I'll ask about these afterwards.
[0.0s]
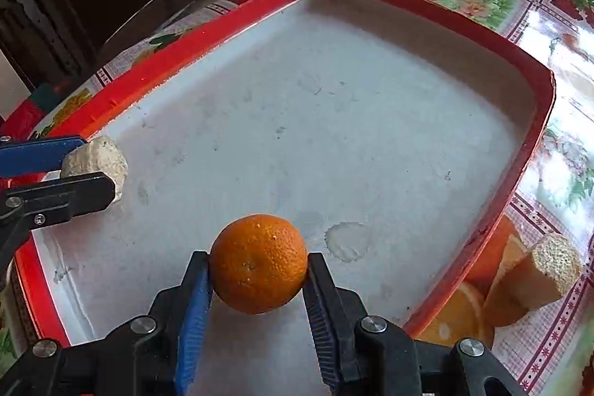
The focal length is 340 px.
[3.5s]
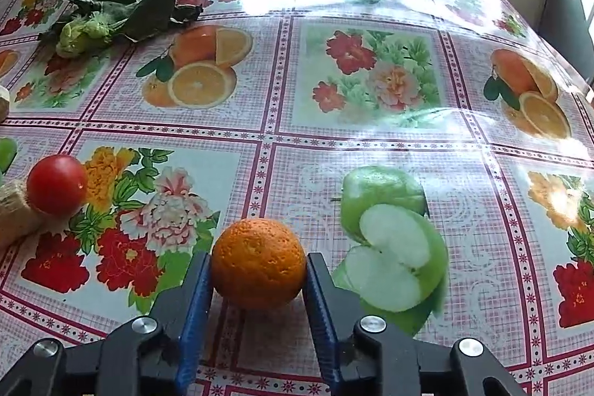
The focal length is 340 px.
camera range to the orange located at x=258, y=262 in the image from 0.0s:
10.4 cm
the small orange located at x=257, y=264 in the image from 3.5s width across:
3.1 cm
